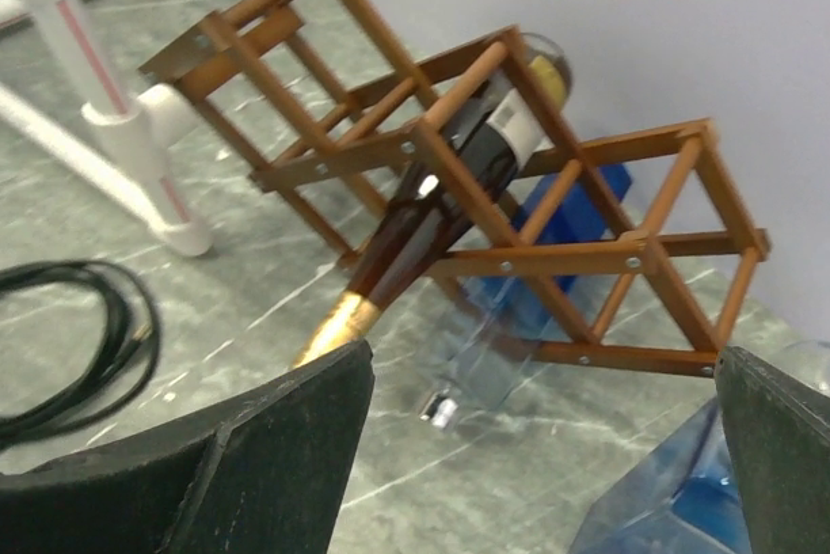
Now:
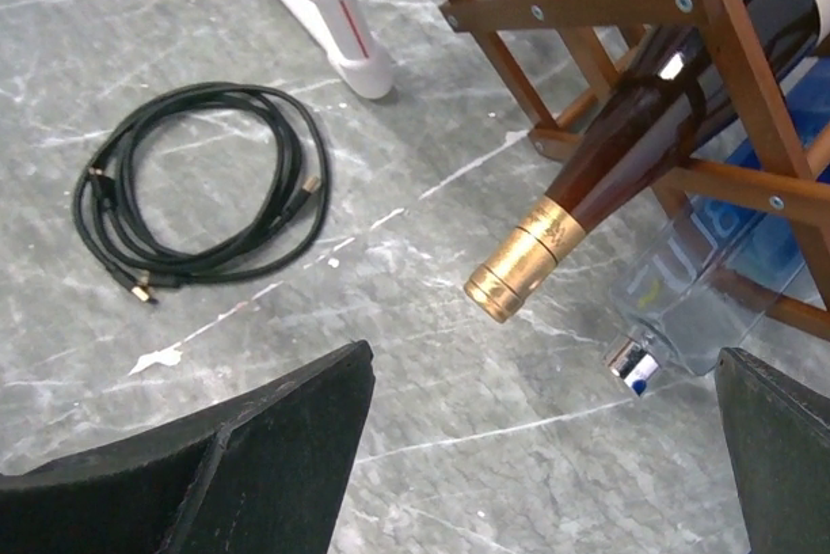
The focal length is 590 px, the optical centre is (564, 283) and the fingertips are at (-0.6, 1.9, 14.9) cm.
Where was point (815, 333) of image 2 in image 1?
[570, 361]
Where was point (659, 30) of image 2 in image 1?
[411, 169]
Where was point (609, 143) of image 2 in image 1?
[387, 248]
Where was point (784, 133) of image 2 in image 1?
[496, 220]
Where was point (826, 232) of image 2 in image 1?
[543, 280]
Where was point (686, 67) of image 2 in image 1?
[433, 190]
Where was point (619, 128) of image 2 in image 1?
[392, 237]
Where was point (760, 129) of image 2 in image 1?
[481, 219]
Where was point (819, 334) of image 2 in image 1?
[572, 361]
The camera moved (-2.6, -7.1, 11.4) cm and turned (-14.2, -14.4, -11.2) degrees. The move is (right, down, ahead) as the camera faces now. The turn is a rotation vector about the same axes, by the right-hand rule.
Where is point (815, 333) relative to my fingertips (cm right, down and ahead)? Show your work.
In image 1: (570, 361)
Lens distortion: small
Corrected for the turn = (570, 361) rotated by (14.2, 14.4, 11.2) degrees = (720, 229)
Parallax in y = 229 - 333 = -104 px
Pixels from centre = 229 - 283 = -54 px
Depth = (focal length * move down - pixels from centre * move ahead) / parallax = (590 * (-7.1) - (-54) * 11.4) / (-104) = (-4189 - (-615.6)) / (-104) = -3573.4 / (-104) = 34.4 cm
Right of the camera = (x - centre x) * depth / focal length = (815 - 564) * 34.4 / 590 = 14.6 cm
Down from the camera = (y - centre y) * depth / focal length = (333 - 283) * 34.4 / 590 = 2.9 cm
Offset = (right, down, depth) - fingertips = (14.6, 2.9, 34.4) - (-0.6, 1.9, 14.9) = (15.2, 1.0, 19.5) cm
Would the fingertips close on that exact spot? no
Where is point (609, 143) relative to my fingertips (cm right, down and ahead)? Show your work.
In image 1: (387, 248)
Lens distortion: small
Corrected for the turn = (387, 248) rotated by (14.2, 14.4, 11.2) degrees = (560, 80)
Parallax in y = 80 - 143 = -63 px
Pixels from centre = 80 - 283 = -203 px
Depth = (focal length * move down - pixels from centre * move ahead) / parallax = (590 * (-7.1) - (-203) * 11.4) / (-63) = (-4189 - (-2314.2)) / (-63) = -1874.8 / (-63) = 29.8 cm
Right of the camera = (x - centre x) * depth / focal length = (609 - 564) * 29.8 / 590 = 2.3 cm
Down from the camera = (y - centre y) * depth / focal length = (143 - 283) * 29.8 / 590 = -7.1 cm
Offset = (right, down, depth) - fingertips = (2.3, -7.1, 29.8) - (-0.6, 1.9, 14.9) = (2.9, -9.0, 14.9) cm
Would the fingertips close on that exact spot? no
